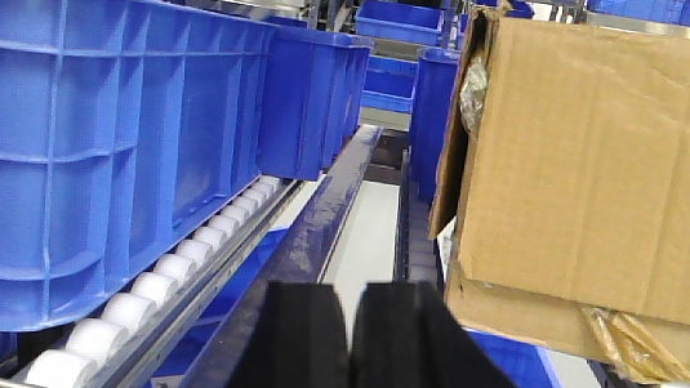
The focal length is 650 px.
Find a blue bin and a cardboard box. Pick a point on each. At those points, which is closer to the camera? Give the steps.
Blue bin: at (92, 125), depth ≈ 32.0 cm
Cardboard box: at (606, 191), depth ≈ 36.6 cm
Compare the depths: 32.0 < 36.6
Closer: blue bin
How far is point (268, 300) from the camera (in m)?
0.103
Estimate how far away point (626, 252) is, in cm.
36.7
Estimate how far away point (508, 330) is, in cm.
39.5
